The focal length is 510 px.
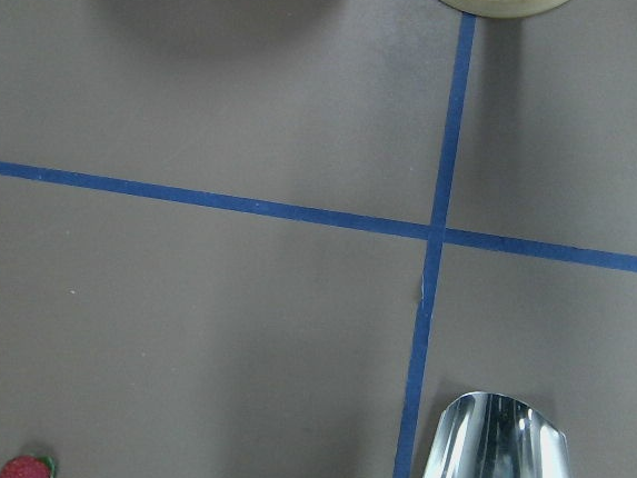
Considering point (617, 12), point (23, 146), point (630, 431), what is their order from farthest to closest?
1. point (23, 146)
2. point (617, 12)
3. point (630, 431)

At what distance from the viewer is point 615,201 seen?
13.09 inches

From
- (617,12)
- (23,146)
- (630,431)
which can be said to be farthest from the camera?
(23,146)

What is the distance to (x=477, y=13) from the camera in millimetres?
358

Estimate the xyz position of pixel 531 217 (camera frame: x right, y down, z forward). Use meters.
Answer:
(0.140, -0.014, 0.337)

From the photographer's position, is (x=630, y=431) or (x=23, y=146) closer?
(x=630, y=431)

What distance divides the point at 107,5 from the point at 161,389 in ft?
0.954

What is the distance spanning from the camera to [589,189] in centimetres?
33.5

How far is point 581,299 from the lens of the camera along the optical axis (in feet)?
1.072

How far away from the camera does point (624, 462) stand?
1.021ft

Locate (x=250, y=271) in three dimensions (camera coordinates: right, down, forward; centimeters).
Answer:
(-4.6, 2.2, 35.3)

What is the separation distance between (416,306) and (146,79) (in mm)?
256

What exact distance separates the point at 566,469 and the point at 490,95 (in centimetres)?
24.3

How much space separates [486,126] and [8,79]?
35.9cm

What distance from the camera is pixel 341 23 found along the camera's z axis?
37.0 centimetres

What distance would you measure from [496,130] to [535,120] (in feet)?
0.087

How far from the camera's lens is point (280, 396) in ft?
1.114

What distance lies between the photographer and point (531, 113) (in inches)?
13.62

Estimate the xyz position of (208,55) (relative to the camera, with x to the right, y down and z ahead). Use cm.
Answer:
(-8.1, -13.6, 37.8)

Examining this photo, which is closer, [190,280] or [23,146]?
[190,280]

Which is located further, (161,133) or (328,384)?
(161,133)

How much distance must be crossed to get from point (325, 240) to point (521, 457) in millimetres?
179

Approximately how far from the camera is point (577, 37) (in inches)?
13.76
